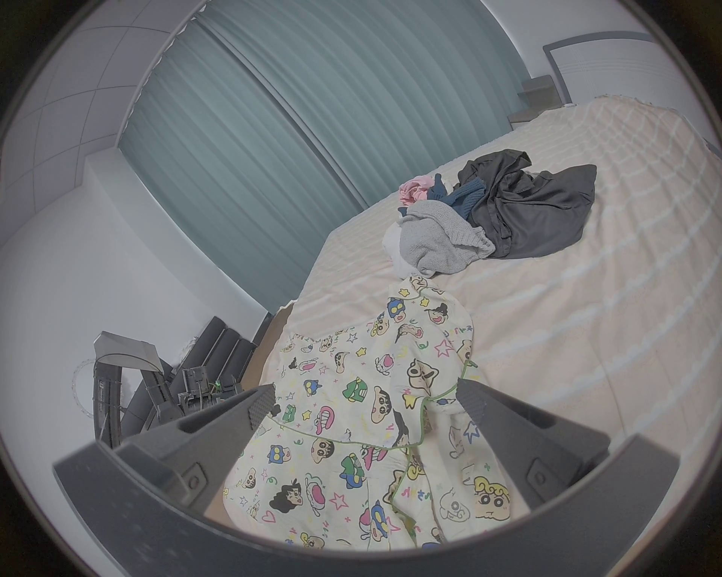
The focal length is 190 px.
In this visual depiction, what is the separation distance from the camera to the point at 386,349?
0.330 meters

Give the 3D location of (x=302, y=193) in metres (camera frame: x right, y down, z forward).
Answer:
(-0.458, -0.753, 1.405)

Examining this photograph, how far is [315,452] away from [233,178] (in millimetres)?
1857

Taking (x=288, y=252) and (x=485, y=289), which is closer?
(x=485, y=289)

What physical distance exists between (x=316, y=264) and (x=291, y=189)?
0.814 m

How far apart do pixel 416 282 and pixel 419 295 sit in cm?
2.6

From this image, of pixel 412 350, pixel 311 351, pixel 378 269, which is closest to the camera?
pixel 412 350

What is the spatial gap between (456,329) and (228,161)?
1.884 metres

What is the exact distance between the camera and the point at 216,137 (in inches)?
42.28

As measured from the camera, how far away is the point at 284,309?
218.6 centimetres

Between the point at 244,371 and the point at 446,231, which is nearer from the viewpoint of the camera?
the point at 446,231

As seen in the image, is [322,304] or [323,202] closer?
[322,304]

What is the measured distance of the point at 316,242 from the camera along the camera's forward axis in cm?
167.6

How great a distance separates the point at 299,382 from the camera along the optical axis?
1.348 ft

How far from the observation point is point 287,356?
52.2 centimetres

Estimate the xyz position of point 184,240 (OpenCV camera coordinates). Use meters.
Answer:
(-1.828, -0.507, 1.559)

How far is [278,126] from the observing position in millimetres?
1075

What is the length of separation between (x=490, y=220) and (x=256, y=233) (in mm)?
1811

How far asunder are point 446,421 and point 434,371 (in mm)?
60

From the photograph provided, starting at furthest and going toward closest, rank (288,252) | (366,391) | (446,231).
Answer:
1. (288,252)
2. (446,231)
3. (366,391)

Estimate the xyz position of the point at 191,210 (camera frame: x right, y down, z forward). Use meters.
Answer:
(-1.639, -0.764, 1.433)

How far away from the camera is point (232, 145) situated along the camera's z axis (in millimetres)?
1131

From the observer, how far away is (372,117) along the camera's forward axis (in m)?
1.034
